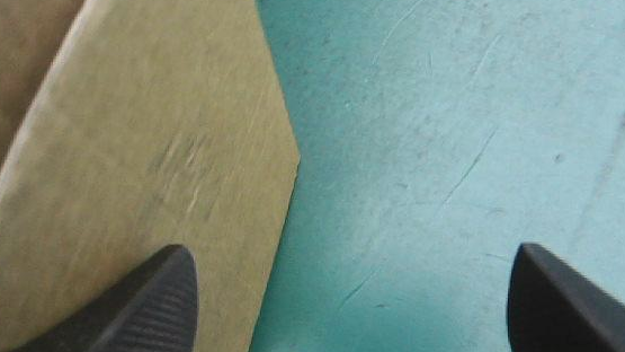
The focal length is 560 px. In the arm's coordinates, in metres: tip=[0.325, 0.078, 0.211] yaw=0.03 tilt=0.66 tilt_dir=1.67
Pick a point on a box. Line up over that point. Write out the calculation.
Box: pixel (136, 117)
Spot straight below the gripper: (356, 294)
Error right in the picture ≈ -0.039 m
Error up in the picture ≈ 0.028 m
Picture right, in the arm's axes = (cos(yaw), sin(yaw)) = (cos(0.03), sin(0.03)) = (1.000, 0.030)
Picture up, in the arm's axes = (-sin(yaw), cos(yaw)) = (-0.030, 1.000)
Move = error right × picture right + error up × picture up = -0.039 × (1.000, 0.030) + 0.028 × (-0.030, 1.000) = (-0.040, 0.027) m
Target = tip + move = (0.325, 0.078) + (-0.040, 0.027) = (0.285, 0.105) m
Length of the move = √((-0.040)² + 0.027²) = 0.048 m
Lined up already (within 0.02 m)? 0.048 ≥ 0.02, so no
